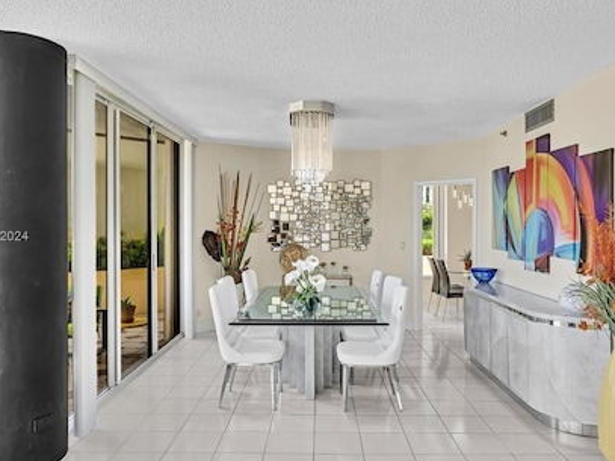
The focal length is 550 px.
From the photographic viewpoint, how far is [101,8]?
9.33 feet

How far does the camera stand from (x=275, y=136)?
7.02m

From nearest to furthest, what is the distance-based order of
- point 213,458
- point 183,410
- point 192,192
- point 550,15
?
point 550,15, point 213,458, point 183,410, point 192,192

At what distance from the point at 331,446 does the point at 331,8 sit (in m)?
2.71

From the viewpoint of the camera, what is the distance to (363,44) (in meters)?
3.38

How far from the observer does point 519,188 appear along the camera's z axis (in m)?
5.50

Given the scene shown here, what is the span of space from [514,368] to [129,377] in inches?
138

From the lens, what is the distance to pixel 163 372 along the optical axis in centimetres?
553

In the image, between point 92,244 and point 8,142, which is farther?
point 92,244

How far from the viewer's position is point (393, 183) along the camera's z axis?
799 centimetres

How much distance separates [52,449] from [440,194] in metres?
10.6

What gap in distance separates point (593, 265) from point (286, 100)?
9.40 ft

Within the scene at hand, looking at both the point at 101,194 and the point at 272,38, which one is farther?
the point at 101,194

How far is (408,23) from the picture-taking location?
301 centimetres

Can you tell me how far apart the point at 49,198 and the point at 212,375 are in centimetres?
281

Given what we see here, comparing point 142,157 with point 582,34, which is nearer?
point 582,34

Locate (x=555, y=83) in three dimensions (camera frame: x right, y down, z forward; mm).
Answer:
(1959, -1157, 4279)

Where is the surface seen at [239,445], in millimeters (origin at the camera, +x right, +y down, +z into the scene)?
(-456, 1444, 3660)

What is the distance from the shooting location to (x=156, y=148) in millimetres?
6202

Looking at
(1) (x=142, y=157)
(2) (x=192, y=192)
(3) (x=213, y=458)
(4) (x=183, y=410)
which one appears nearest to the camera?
(3) (x=213, y=458)

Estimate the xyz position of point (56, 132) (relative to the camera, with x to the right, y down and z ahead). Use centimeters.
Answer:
(-145, -57, 320)

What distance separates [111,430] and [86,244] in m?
1.37

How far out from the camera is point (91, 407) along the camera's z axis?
3981 mm
